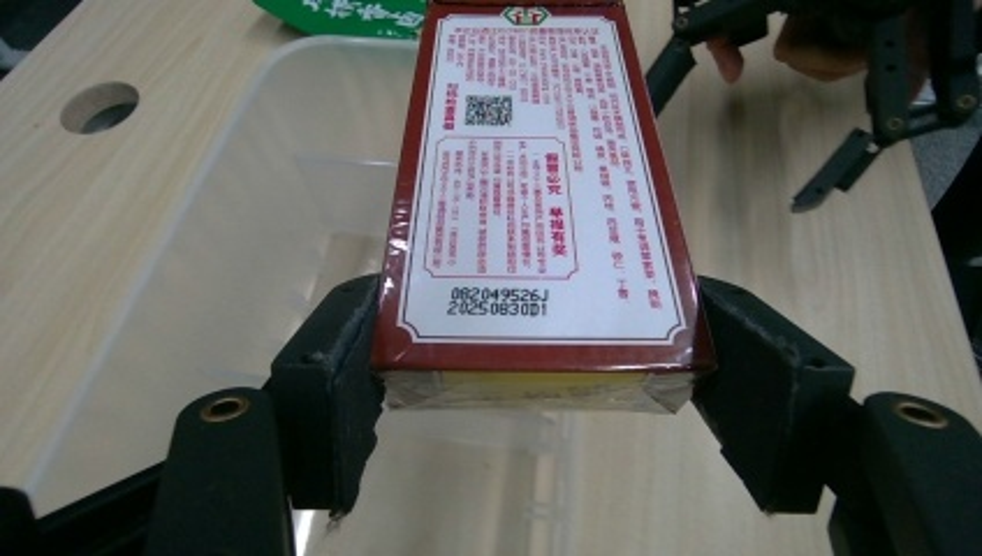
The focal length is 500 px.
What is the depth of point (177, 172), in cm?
30.2
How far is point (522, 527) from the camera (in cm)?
20.3
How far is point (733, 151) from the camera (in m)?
0.302
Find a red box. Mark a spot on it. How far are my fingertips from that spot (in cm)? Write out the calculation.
Where the fingertips would meet: at (533, 311), depth ≈ 11.4 cm
Red box: at (540, 313), depth ≈ 7.9 cm
Ahead = object depth - fingertip depth = 7.9 - 11.4 = -3.5 cm
Right of the fingertips ≈ -0.2 cm
Down from the fingertips ≈ -0.2 cm
Straight-line distance = √(ahead² + right² + down²) = √((-3.5)² + (-0.2)² + (-0.2)²) = 3.5 cm
